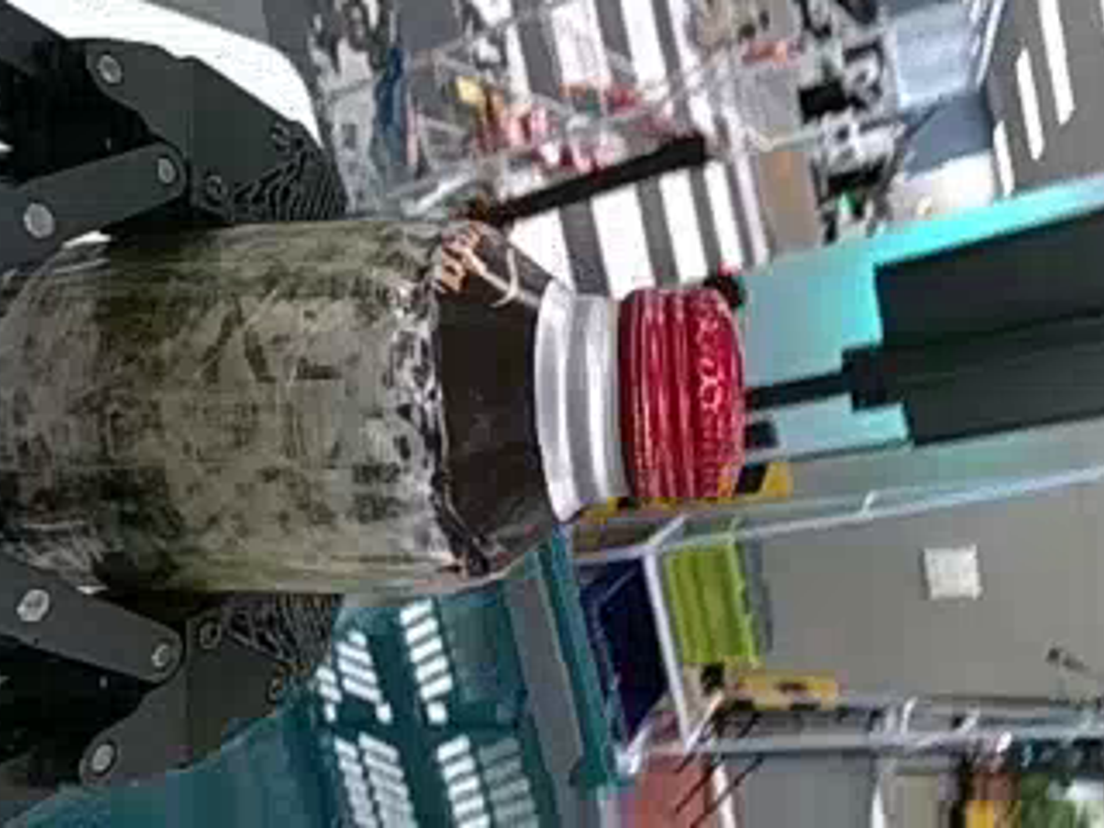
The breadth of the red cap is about 2.2 centimetres.
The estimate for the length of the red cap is 3.7 centimetres.
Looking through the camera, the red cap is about 12.9 centimetres away.
